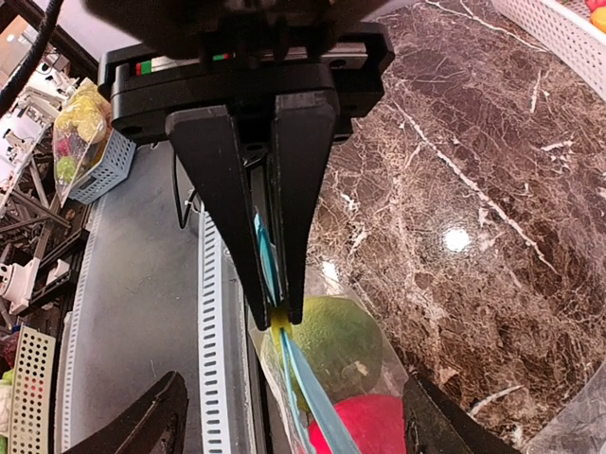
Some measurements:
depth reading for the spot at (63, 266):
63.5 cm
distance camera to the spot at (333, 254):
32.5 cm
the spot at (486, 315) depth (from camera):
22.4 cm
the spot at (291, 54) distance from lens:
9.3 cm
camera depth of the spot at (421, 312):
25.4 cm
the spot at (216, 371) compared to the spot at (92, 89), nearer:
the spot at (216, 371)
